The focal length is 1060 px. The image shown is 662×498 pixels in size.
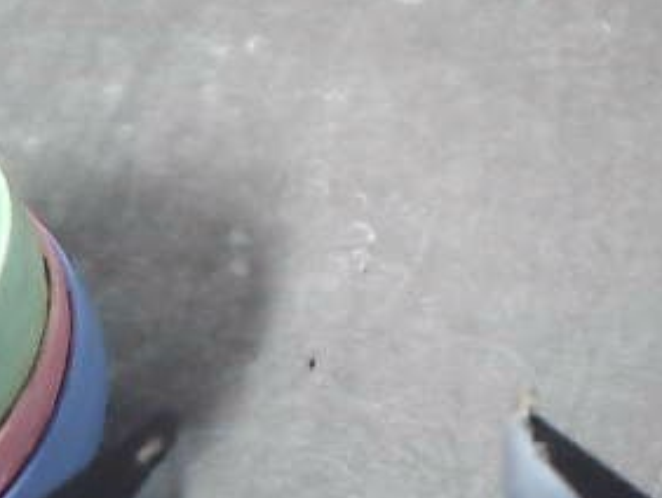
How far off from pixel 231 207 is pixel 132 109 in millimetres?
80

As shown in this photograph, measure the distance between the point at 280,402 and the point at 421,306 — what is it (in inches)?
2.47

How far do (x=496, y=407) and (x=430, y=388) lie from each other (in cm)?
2.4

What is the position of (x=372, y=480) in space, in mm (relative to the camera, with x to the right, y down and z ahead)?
(14, 79, 364)

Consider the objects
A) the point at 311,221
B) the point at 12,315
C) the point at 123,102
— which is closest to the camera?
the point at 12,315

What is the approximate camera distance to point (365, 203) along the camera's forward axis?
422 millimetres

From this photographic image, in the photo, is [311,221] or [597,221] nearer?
[597,221]

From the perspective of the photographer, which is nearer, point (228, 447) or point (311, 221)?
point (228, 447)

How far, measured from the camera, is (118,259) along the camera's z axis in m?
0.441

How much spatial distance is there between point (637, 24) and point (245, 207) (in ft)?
0.584

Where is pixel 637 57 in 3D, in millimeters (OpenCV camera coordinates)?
(123, -77, 424)

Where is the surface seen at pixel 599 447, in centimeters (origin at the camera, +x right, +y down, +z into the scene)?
(8.9, 6.6, 35.0)

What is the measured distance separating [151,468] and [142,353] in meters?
0.310

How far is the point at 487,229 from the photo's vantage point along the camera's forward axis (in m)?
0.402

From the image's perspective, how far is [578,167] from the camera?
0.405 m

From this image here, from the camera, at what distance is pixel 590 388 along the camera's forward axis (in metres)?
0.360

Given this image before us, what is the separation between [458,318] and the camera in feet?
1.266

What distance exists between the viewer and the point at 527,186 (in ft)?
1.334

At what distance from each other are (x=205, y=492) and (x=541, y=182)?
0.171m

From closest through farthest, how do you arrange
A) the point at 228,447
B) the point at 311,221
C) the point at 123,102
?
the point at 228,447
the point at 311,221
the point at 123,102

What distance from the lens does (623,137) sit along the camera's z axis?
407mm

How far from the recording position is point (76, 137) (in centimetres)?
48.2
